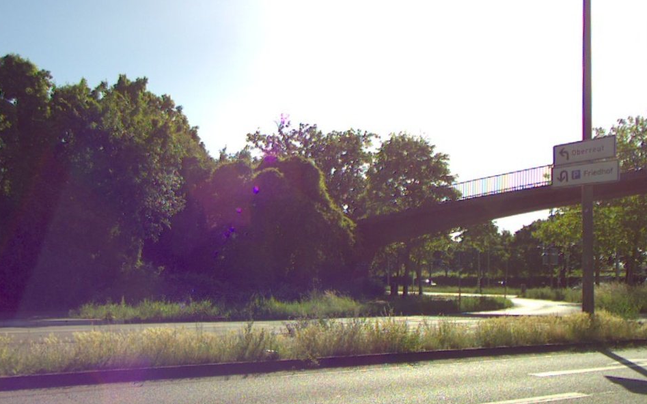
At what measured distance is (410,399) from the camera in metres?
8.65

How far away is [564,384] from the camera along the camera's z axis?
10245 mm

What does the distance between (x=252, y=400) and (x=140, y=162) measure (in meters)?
22.2

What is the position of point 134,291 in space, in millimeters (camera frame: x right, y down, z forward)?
(-8474, 3797, 29224)

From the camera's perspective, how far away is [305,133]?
61404 mm

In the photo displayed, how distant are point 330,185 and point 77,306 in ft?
99.4

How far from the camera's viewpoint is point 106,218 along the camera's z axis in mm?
28557

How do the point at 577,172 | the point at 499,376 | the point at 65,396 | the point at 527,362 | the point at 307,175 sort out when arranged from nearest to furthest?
the point at 65,396, the point at 499,376, the point at 527,362, the point at 577,172, the point at 307,175

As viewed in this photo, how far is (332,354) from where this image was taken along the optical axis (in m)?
11.5

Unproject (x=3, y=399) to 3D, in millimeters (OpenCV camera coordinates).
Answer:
(-3903, 2310, 7580)

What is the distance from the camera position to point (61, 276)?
2835 centimetres

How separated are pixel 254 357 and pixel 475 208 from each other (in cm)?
2998

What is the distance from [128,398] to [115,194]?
72.7 ft

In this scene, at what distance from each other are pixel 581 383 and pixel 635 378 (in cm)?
122

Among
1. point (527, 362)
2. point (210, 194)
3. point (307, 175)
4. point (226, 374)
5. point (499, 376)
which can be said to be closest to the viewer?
point (226, 374)

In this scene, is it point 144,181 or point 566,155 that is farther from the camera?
point 144,181

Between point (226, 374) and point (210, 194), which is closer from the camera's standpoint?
point (226, 374)

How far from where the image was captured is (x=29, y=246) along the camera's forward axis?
84.8ft

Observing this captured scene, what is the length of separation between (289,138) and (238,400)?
55.4 metres

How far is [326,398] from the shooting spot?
27.4ft

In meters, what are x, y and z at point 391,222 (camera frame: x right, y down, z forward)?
(4.09, 1.29, 43.94)

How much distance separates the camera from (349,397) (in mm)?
8611

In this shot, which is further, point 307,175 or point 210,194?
point 210,194
